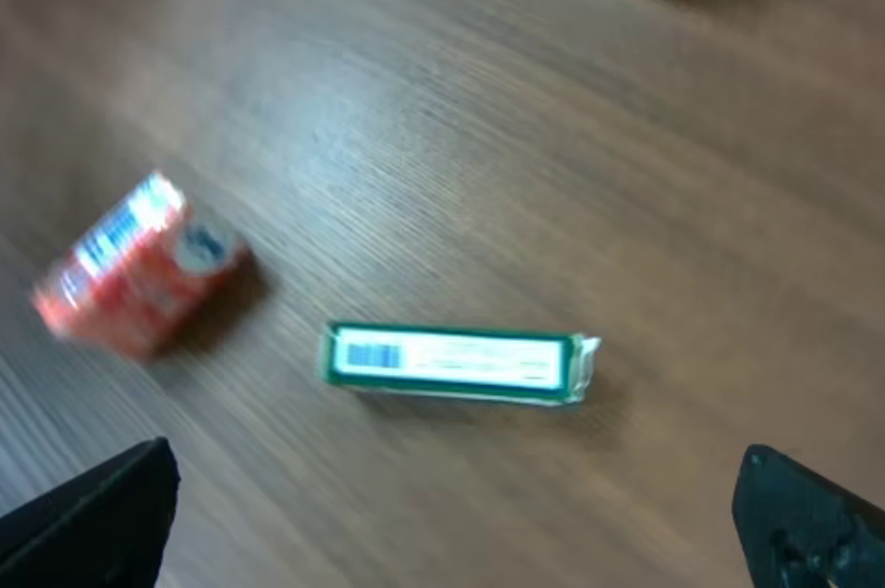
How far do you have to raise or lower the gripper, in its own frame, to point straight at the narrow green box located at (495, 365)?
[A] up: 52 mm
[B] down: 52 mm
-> B
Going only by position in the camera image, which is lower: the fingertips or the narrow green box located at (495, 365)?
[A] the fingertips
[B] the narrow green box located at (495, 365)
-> A
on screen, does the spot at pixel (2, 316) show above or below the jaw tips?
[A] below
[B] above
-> B
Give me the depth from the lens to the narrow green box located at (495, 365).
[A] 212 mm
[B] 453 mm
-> A
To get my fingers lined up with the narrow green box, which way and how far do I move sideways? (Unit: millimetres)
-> Right: 13 mm
